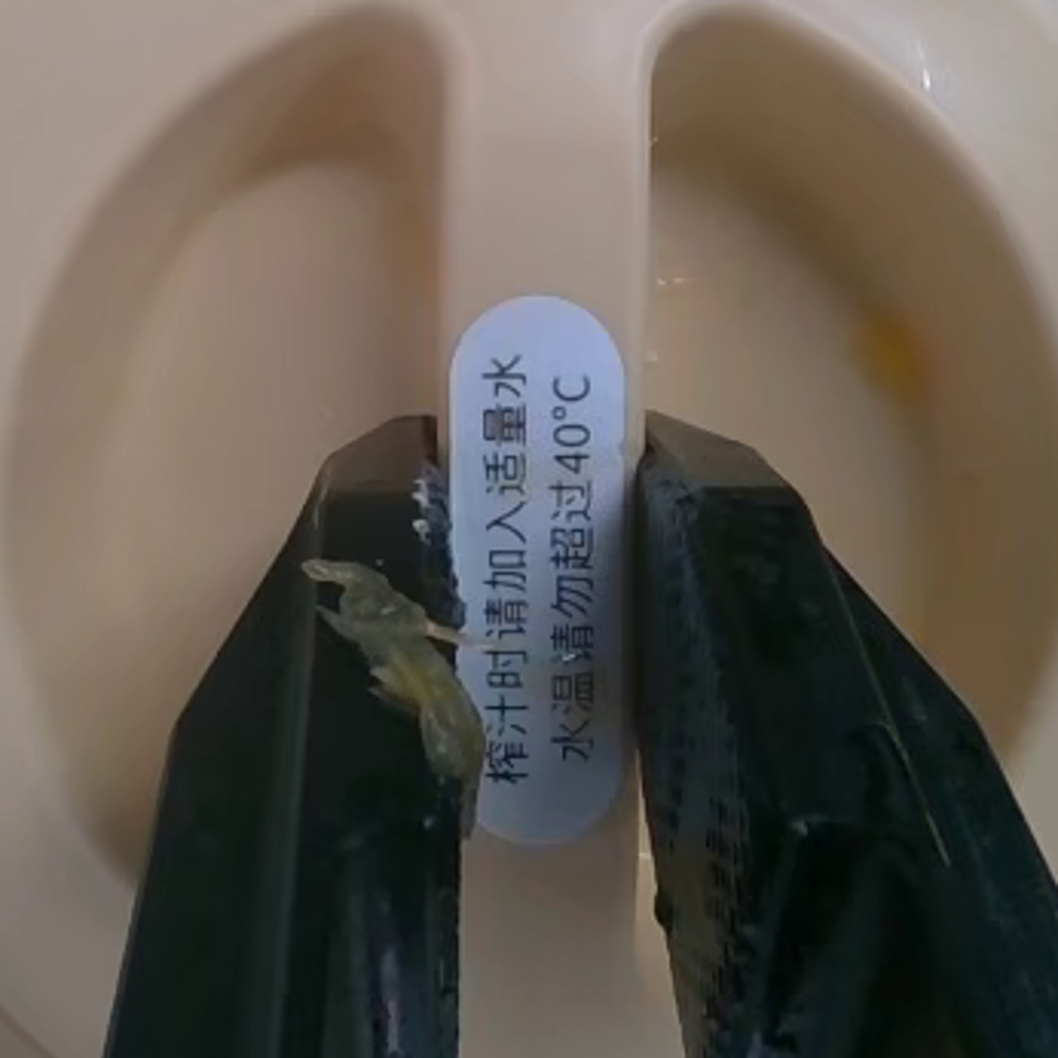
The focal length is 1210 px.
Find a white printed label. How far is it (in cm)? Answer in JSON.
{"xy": [533, 539], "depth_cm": 9.0}
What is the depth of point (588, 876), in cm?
9.2
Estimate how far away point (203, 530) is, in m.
0.11
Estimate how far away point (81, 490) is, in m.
0.11
